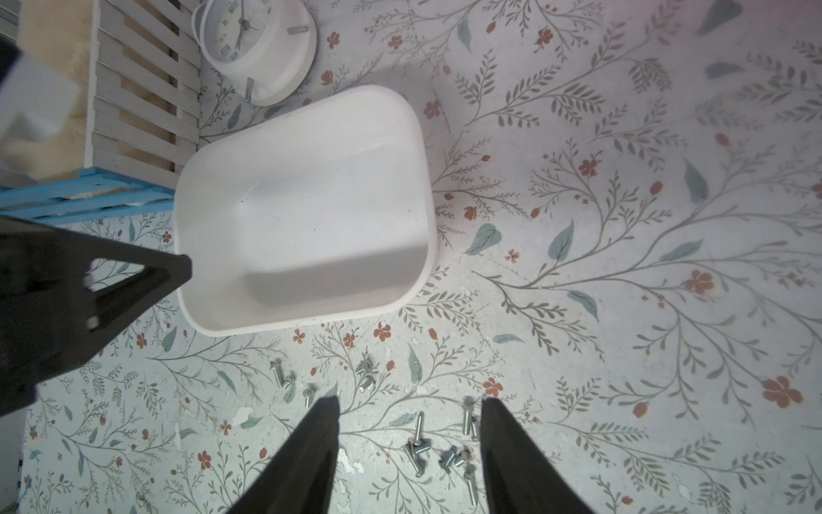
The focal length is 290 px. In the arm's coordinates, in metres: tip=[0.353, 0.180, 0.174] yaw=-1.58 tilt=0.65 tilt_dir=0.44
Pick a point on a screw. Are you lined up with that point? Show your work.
Screw: pixel (418, 464)
Where the gripper would land, going straight down: (467, 337)
Gap right in the picture ≈ -0.043 m
Gap up in the picture ≈ -0.102 m
Picture right, in the arm's axes = (cos(yaw), sin(yaw)) = (cos(-1.58), sin(-1.58)) = (-0.009, -1.000)
Picture up, in the arm's axes = (-sin(yaw), cos(yaw)) = (1.000, -0.009)
Move = gap right * picture right + gap up * picture up = -0.043 * (-0.009, -1.000) + (-0.102) * (1.000, -0.009) = (-0.102, 0.044) m
Target = tip + move = (0.353, 0.180) + (-0.102, 0.044) = (0.251, 0.224) m
Length of the move = sqrt((-0.102)^2 + 0.044^2) = 0.111 m
Lined up (within 0.02 m)? 0.111 >= 0.02, so no
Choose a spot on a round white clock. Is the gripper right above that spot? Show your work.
Round white clock: pixel (255, 38)
Where the gripper would land, going straight down: (467, 337)
Gap right in the picture ≈ -0.196 m
Gap up in the picture ≈ 0.265 m
Picture right, in the arm's axes = (cos(yaw), sin(yaw)) = (cos(-1.58), sin(-1.58)) = (-0.009, -1.000)
Picture up, in the arm's axes = (-sin(yaw), cos(yaw)) = (1.000, -0.009)
Move = gap right * picture right + gap up * picture up = -0.196 * (-0.009, -1.000) + 0.265 * (1.000, -0.009) = (0.267, 0.194) m
Target = tip + move = (0.353, 0.180) + (0.267, 0.194) = (0.620, 0.374) m
Length of the move = sqrt(0.267^2 + 0.194^2) = 0.330 m
Lined up (within 0.02 m)? 0.330 >= 0.02, so no
